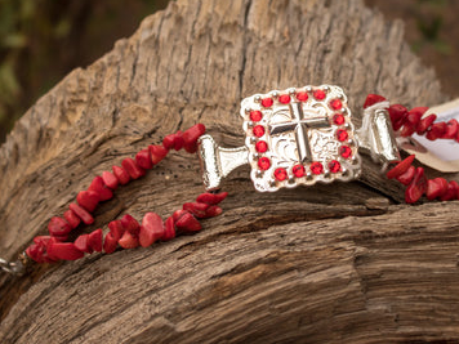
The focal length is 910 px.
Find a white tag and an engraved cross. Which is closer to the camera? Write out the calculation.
White tag: pixel (453, 148), depth ≈ 36.0 cm
Engraved cross: pixel (299, 129), depth ≈ 31.8 cm
Comparison: 31.8 < 36.0
Closer: engraved cross
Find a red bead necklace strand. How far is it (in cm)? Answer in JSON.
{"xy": [124, 224], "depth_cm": 30.3}
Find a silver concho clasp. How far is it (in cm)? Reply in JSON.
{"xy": [299, 139], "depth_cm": 31.7}
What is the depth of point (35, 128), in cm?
36.7
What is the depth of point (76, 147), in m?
0.343
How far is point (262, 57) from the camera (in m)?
0.371
